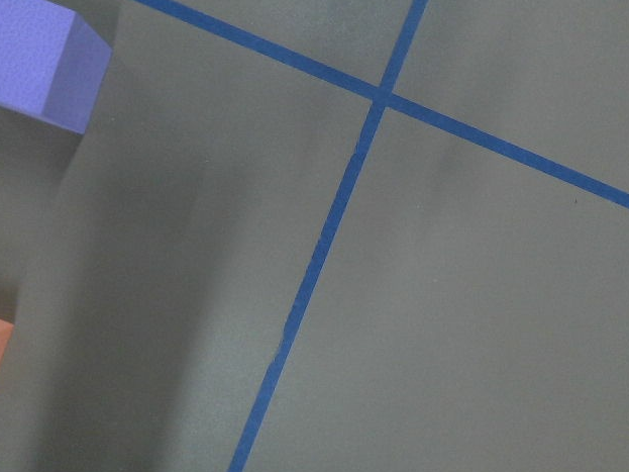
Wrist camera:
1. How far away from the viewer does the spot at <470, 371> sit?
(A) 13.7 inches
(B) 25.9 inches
A
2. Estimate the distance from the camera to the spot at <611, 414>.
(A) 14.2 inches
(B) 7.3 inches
A
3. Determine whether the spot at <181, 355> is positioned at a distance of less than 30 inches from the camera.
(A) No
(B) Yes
B
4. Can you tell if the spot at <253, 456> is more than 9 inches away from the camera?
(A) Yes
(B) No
A
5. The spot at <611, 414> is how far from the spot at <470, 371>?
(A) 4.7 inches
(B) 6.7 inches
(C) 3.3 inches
A
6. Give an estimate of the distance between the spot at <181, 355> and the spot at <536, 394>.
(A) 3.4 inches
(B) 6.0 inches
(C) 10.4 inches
C
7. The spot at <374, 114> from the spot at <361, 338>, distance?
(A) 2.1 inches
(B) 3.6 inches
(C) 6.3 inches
C
